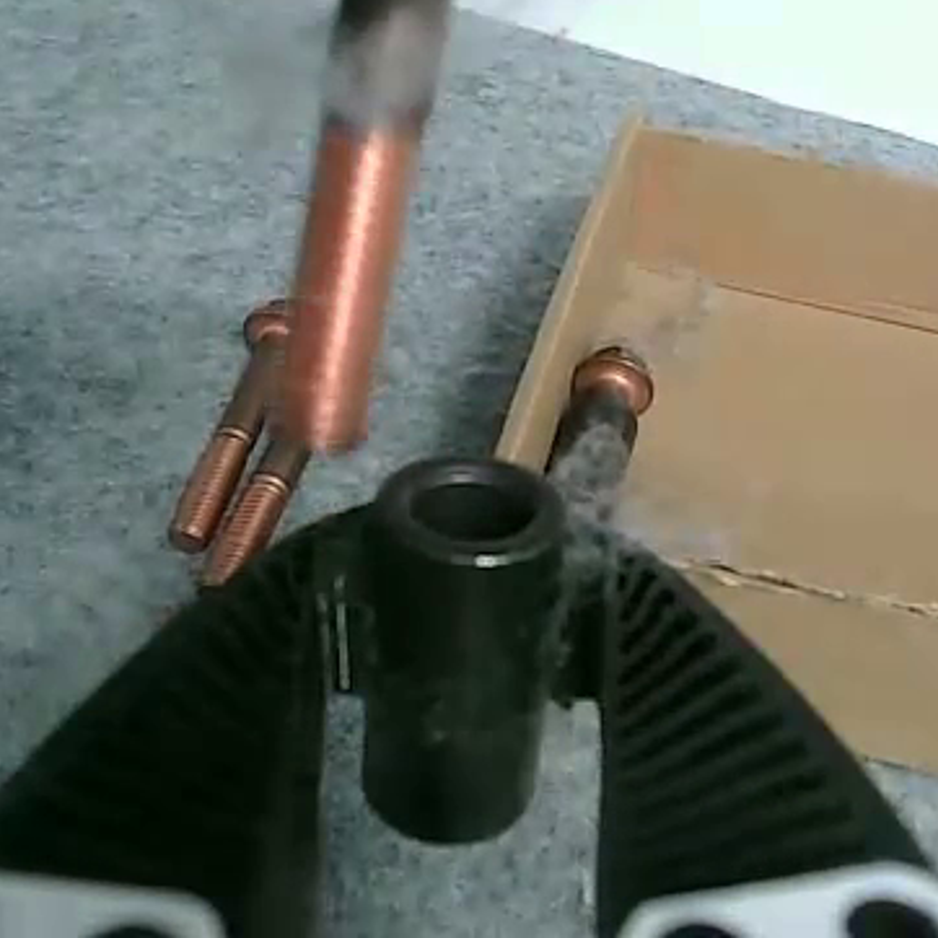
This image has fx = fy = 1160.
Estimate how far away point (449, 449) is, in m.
0.293
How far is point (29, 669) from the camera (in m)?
0.230
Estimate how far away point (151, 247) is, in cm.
34.7
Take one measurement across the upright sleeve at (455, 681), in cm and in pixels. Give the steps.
Actual size ≈ 4.0 cm
Endpoints: (435, 457), (471, 844)
Size in the image = sqrt((471 - 435)^2 + (844 - 457)^2) = 389 px
